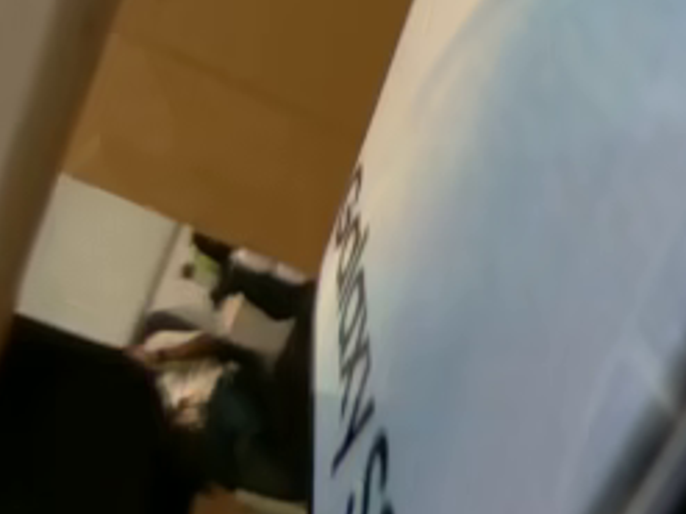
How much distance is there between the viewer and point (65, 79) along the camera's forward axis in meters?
0.212

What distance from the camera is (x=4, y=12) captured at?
200mm

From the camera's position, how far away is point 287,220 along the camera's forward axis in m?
0.942

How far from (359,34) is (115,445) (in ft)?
2.199

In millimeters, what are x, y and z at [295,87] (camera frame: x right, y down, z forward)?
(-45, -169, 908)

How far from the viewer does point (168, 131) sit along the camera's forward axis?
0.922 meters

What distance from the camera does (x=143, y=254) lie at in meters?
4.251

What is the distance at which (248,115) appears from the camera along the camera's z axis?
0.916 metres

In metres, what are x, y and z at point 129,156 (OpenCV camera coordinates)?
(-0.214, -0.101, 0.930)

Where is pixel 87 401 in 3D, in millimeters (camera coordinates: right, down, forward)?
(-82, 47, 297)

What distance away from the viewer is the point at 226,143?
0.924 metres

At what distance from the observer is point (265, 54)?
90.1cm

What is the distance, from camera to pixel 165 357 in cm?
416.2
